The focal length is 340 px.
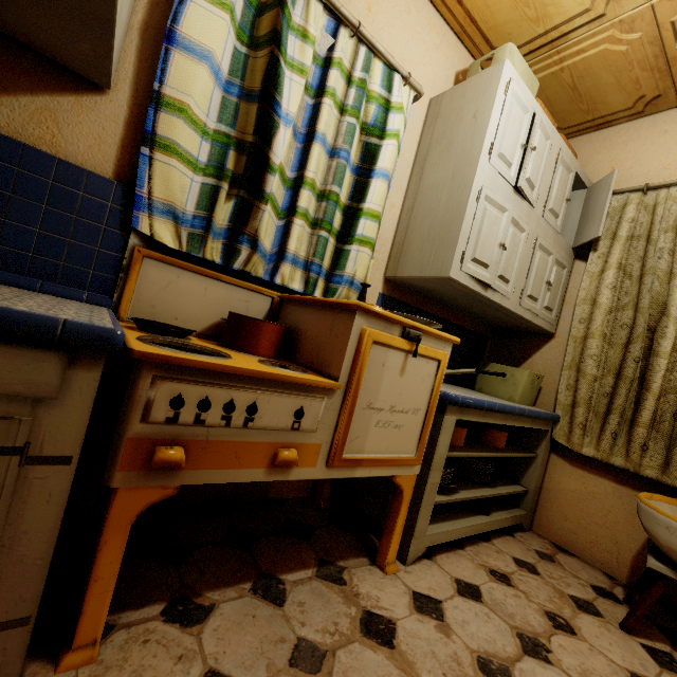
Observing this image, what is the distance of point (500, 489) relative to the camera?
2109mm

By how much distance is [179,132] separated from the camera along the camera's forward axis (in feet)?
4.09

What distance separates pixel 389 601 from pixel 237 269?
146cm

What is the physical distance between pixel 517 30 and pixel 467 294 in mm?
1579

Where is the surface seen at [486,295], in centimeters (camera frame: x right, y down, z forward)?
(81, -24, 186)

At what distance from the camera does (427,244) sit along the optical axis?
182cm

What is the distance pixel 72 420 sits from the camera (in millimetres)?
724

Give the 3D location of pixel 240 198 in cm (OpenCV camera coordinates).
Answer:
(-41, -58, 141)

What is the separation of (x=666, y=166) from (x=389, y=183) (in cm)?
185

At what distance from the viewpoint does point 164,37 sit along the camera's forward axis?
1188 mm

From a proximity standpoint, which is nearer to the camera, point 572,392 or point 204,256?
point 204,256

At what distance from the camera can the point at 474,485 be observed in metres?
2.06

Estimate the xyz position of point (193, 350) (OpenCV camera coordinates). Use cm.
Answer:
(-47, 4, 108)

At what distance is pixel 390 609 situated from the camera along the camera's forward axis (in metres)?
1.25

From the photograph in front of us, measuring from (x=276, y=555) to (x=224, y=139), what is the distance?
1.71 meters

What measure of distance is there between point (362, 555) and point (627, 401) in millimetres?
1800

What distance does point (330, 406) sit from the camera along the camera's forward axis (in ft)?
3.77

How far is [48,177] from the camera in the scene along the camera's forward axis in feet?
3.62

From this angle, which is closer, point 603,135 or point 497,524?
point 497,524

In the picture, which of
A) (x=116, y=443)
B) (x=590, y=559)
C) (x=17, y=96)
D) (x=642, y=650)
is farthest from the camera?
(x=590, y=559)

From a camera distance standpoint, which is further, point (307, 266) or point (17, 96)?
point (307, 266)

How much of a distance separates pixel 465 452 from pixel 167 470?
1.45 meters

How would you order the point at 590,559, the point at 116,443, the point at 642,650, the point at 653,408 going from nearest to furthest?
the point at 116,443, the point at 642,650, the point at 653,408, the point at 590,559
